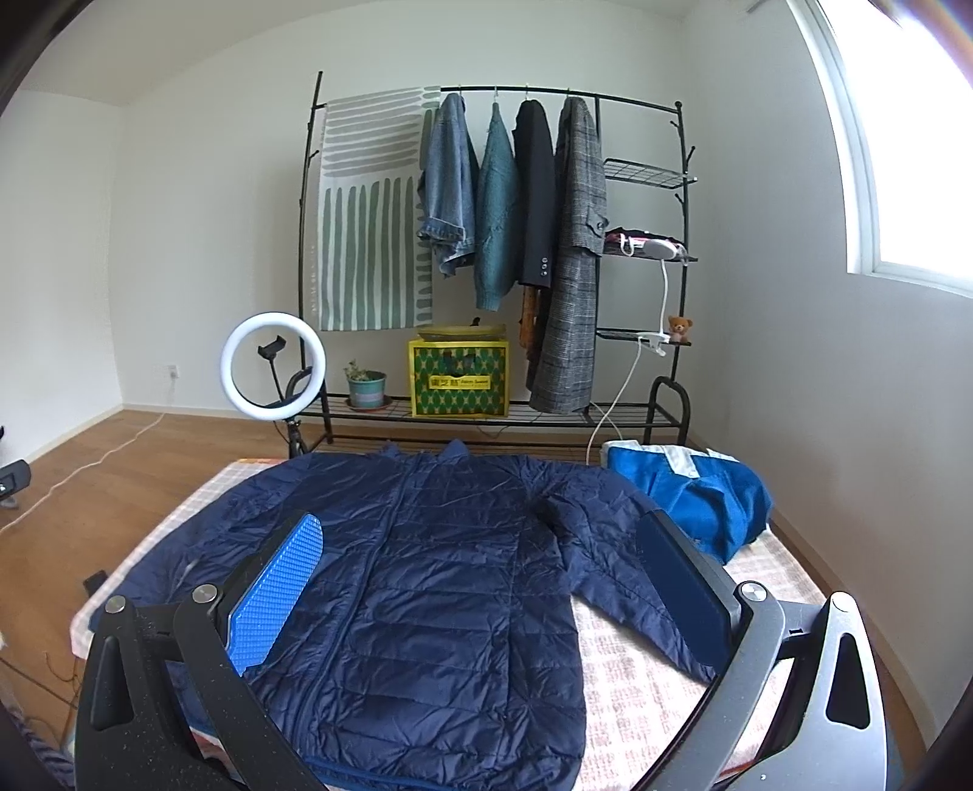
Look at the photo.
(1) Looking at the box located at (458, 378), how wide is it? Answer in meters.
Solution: 0.331 meters
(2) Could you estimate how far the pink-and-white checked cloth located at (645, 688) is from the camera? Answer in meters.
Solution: 0.288 meters
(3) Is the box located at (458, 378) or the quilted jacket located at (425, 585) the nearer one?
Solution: the quilted jacket
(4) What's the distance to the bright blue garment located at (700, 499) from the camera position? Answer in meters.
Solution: 0.538 meters
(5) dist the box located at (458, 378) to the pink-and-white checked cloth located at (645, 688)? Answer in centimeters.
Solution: 106.5 centimeters
